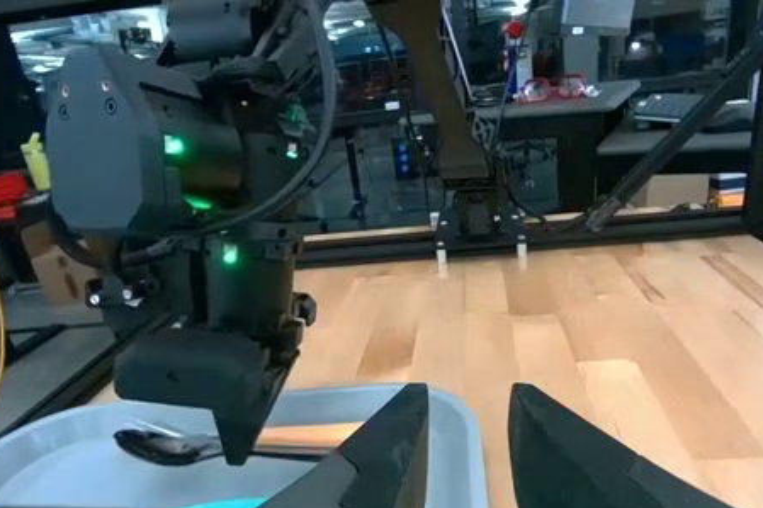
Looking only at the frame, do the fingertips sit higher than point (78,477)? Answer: Yes
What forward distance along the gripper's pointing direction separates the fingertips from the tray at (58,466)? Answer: 0.25 m
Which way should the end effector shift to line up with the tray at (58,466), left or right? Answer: Left
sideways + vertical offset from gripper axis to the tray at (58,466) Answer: Left 0.28 m; down 0.20 m
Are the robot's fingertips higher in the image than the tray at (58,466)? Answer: Yes
